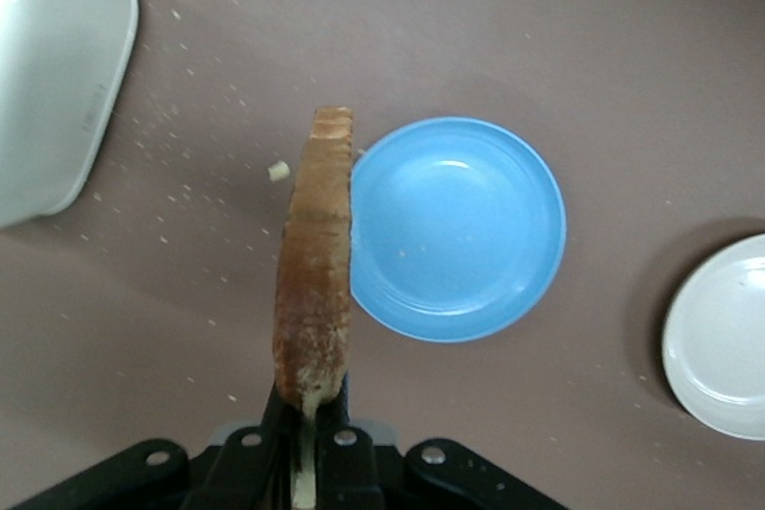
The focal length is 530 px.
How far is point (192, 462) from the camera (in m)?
0.12
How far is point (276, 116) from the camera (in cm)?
46.1
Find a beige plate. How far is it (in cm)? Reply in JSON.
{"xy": [726, 334], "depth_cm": 48.7}
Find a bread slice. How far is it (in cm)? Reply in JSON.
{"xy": [315, 262], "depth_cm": 13.8}
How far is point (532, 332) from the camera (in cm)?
49.5
